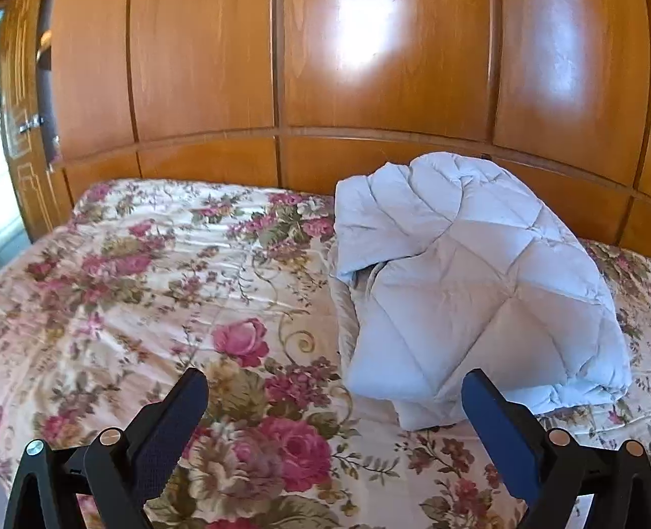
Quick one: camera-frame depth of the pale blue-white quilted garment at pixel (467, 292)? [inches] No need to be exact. 8 in from the camera.
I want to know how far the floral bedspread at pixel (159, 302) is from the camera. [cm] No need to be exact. 34 cm or so.
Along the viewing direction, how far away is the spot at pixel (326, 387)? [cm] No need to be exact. That's 25 cm.
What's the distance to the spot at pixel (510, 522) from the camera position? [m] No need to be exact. Roughly 0.13 m.
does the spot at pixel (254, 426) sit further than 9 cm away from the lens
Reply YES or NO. YES
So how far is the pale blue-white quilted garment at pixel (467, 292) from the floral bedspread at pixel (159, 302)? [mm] Approximately 336 mm.
